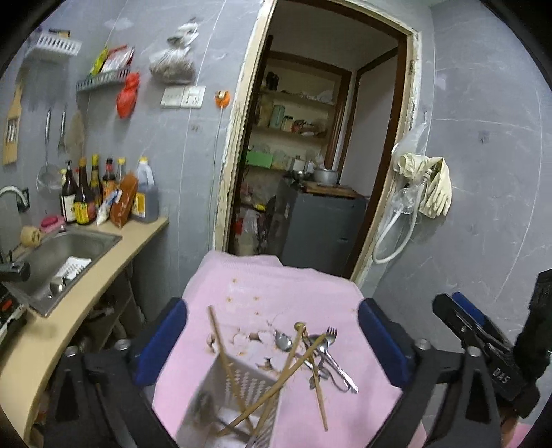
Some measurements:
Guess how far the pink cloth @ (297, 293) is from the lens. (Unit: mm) 549 millimetres
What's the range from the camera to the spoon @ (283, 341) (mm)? 400 millimetres
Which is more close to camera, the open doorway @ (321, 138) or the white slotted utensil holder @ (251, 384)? the white slotted utensil holder
